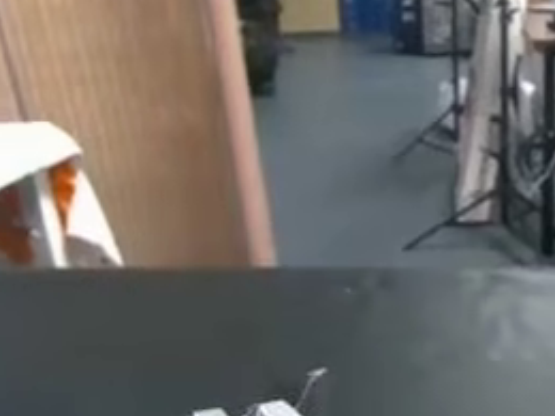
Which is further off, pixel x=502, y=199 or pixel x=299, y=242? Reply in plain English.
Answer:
Pixel x=299, y=242 lies farther out.
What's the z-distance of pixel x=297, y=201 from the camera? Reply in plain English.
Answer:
I'd estimate 3.12 m.
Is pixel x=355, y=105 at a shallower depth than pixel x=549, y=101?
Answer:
Nope
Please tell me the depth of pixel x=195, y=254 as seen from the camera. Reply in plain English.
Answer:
Maybe 2.21 m.
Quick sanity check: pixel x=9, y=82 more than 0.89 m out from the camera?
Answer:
Yep
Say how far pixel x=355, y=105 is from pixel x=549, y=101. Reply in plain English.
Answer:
That's roughly 2.57 m.
